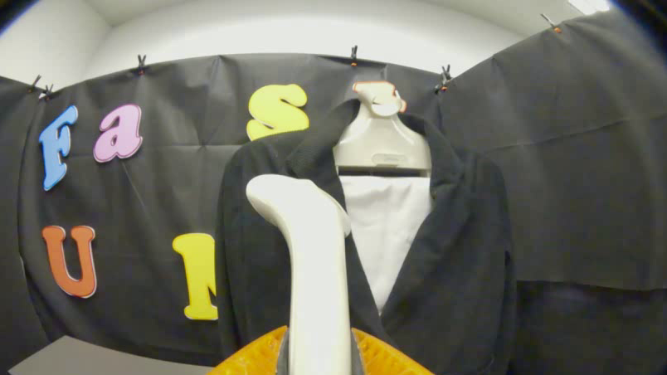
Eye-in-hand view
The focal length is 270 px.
- Give me the range from the camera to pixel column 132, row 323.
- It's 22.4in away.
- Pixel column 382, row 202 — depth?
- 12.1in, roughly.
- Of pixel column 214, row 337 and pixel column 230, row 260, which is a longer way from the camera?
- The farther one is pixel column 214, row 337.
- In this picture, how far from the camera is pixel column 196, row 247?
- 26.6in, roughly.
- Give me the depth of pixel column 372, row 218.
- The depth is 11.9in.
- Would you say pixel column 212, row 290 lies more than 18in from where the camera is? (yes/no)
- Yes
